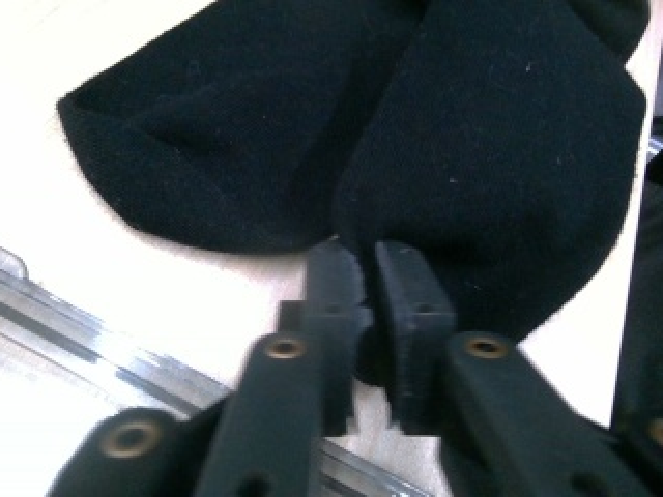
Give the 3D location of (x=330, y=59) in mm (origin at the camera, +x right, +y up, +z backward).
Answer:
(0, 54, -128)

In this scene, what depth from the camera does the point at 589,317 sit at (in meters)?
0.13

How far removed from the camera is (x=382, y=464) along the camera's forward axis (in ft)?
0.33

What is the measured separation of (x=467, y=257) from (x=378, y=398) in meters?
0.04

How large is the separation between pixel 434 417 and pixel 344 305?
0.02 meters

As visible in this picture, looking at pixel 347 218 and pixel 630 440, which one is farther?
pixel 347 218

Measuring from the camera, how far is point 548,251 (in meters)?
0.11

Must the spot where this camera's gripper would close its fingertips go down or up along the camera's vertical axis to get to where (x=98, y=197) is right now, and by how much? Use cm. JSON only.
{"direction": "up", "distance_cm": 2.0}

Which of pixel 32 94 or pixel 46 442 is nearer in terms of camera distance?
pixel 46 442

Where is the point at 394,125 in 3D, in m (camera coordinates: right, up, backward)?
(0.015, 0.029, -0.107)

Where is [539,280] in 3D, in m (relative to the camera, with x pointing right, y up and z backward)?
(0.048, -0.007, -0.104)

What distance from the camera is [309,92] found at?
0.12 m

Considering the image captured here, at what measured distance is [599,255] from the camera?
116 millimetres

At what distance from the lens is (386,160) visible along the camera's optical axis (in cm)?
10.2

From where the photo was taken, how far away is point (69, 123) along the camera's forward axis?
112 mm

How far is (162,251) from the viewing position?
4.26 inches

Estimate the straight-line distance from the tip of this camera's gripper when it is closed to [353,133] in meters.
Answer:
0.04

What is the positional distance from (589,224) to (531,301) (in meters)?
0.03

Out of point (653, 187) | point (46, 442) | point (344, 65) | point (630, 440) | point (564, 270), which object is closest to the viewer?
point (630, 440)

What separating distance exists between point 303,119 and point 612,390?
11.0 centimetres

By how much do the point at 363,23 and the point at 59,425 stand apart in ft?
0.44

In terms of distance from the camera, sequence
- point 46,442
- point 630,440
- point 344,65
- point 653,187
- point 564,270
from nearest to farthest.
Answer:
point 630,440
point 46,442
point 564,270
point 344,65
point 653,187

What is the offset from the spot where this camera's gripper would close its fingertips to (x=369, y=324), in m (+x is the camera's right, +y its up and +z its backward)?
(0.001, -0.007, 0.029)

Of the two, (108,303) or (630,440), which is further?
(108,303)

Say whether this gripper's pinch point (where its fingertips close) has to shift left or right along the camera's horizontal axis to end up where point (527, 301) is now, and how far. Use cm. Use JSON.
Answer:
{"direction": "right", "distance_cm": 3.8}

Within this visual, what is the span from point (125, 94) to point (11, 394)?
70 mm

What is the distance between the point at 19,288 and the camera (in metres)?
0.10
